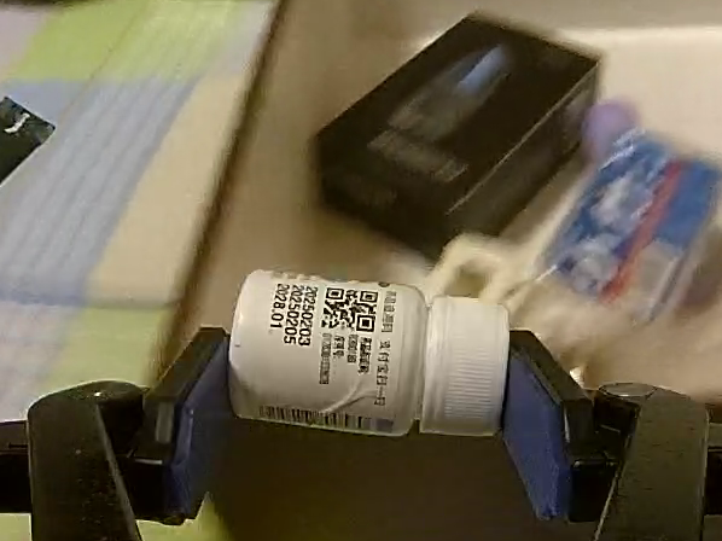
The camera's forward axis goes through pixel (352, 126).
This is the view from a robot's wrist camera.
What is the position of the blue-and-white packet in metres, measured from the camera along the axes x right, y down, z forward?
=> (0.106, 0.033, 0.345)
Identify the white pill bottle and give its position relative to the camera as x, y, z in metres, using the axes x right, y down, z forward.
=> (0.001, 0.035, 0.133)
